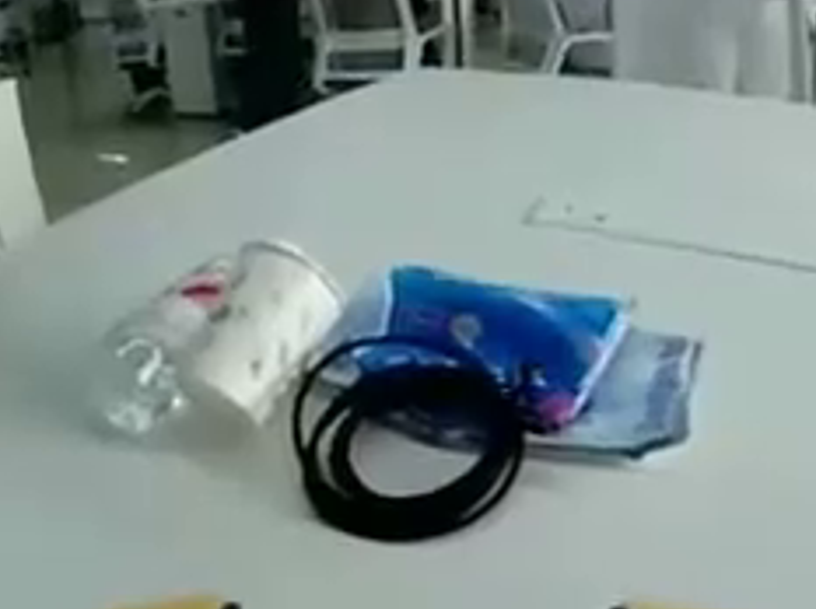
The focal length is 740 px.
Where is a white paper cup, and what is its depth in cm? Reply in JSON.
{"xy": [281, 313], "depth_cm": 36.4}
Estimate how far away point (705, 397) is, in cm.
38.1
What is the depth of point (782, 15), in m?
1.35
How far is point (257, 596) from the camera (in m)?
0.28
